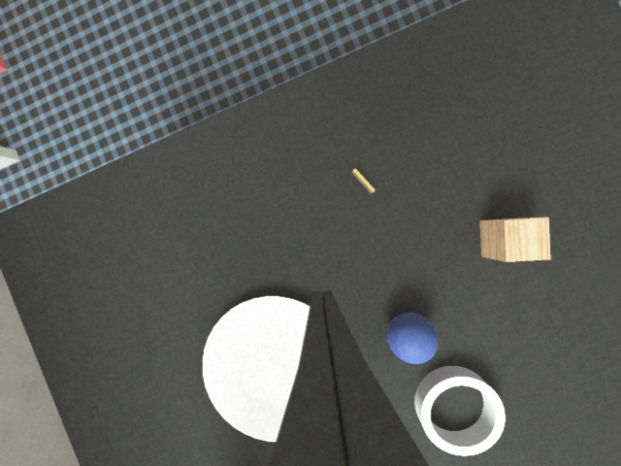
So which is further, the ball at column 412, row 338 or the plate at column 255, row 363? the plate
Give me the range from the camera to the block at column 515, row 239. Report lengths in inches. 10.9 in
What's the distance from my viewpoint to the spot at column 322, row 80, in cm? 33.2 cm
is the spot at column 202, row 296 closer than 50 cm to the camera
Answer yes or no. yes
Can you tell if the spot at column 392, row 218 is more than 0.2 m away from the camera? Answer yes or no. yes
